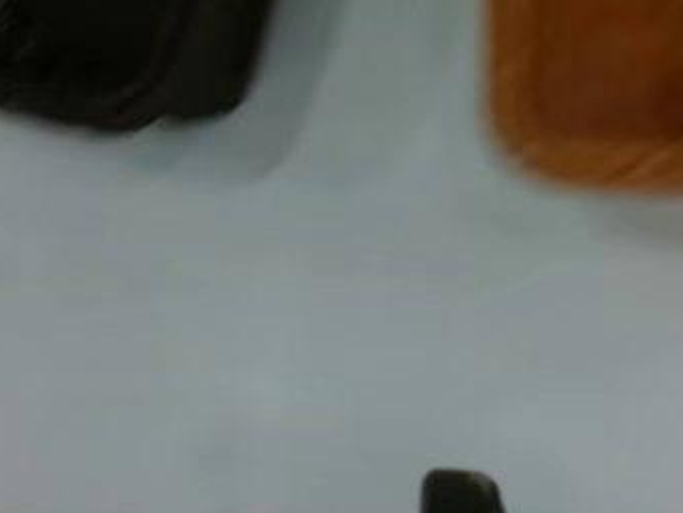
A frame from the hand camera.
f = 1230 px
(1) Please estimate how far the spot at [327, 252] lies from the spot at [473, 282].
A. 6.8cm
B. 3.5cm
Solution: A
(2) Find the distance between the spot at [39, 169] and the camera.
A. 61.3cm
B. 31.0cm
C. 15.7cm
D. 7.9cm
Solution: A
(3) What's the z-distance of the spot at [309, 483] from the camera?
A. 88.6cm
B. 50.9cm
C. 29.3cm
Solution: B
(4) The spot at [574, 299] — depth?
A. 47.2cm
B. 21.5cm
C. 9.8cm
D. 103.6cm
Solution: A
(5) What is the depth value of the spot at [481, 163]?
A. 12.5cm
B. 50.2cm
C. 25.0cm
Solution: B
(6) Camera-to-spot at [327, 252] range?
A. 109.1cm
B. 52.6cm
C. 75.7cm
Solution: B
